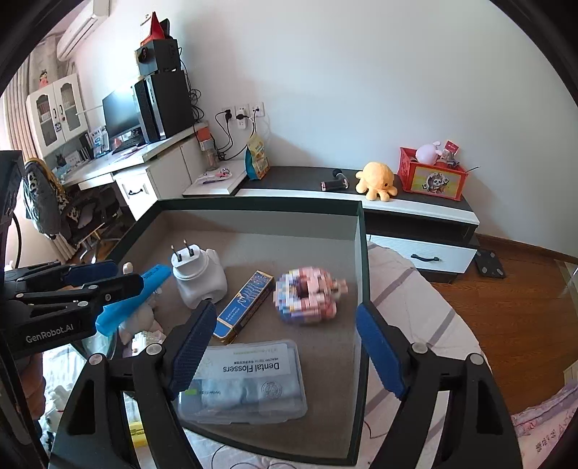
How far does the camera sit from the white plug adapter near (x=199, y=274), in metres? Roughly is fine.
Roughly 0.19 m.
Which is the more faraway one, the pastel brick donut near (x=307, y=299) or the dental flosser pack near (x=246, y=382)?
Farther: the pastel brick donut
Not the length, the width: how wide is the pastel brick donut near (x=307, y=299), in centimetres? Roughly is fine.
roughly 6 cm
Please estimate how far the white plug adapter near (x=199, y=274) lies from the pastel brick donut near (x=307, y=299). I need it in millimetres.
Just about 97 mm.
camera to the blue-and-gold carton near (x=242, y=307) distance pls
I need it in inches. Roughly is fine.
It's roughly 7 in from the lens.
